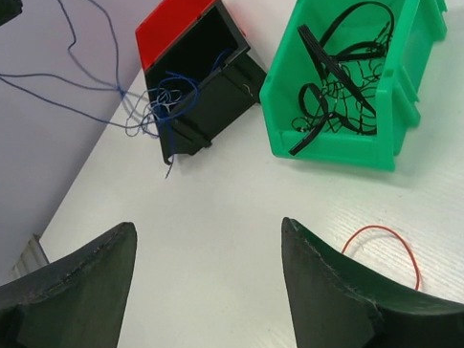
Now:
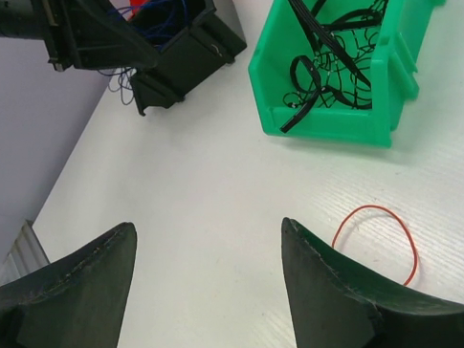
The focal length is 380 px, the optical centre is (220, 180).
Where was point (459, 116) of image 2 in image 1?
[458, 143]
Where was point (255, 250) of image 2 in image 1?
[262, 267]
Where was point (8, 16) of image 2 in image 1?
moved
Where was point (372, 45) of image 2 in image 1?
[376, 75]
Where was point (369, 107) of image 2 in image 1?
[374, 133]
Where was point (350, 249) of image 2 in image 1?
hidden
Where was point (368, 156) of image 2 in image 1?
[372, 179]
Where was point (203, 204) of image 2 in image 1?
[211, 221]
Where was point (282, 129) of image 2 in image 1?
[291, 152]
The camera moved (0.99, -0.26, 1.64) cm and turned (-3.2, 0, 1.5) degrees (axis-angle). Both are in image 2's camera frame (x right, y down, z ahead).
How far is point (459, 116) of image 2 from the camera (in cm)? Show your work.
Same point in image 1: (458, 143)
Lens distortion: small
Without the rotation = (458, 143) rotated by (3.2, 0, -1.5) degrees = (458, 115)
Parallax in x = 458 − 459 = -1 px, too small to triangulate
Estimated depth ≈ 27.8 cm
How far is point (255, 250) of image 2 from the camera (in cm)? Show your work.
Same point in image 1: (262, 267)
Lens distortion: small
Without the rotation = (262, 267) rotated by (3.2, 0, -1.5) degrees = (263, 244)
Parallax in x = 263 − 255 = 8 px, too small to triangulate
Estimated depth ≈ 35.8 cm
